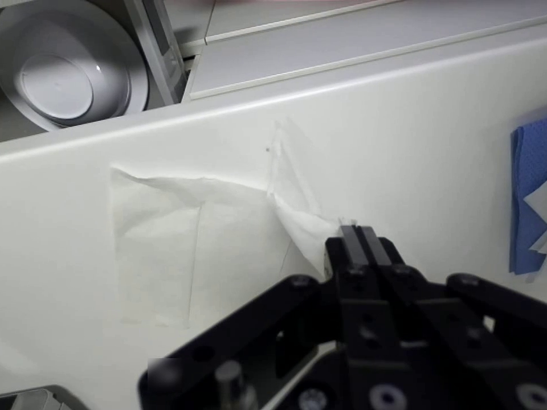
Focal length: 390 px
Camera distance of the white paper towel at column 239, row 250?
Roughly 36.2 cm

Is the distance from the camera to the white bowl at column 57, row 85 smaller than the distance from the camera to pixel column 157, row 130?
No

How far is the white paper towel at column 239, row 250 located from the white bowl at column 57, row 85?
Roughly 25.9 cm

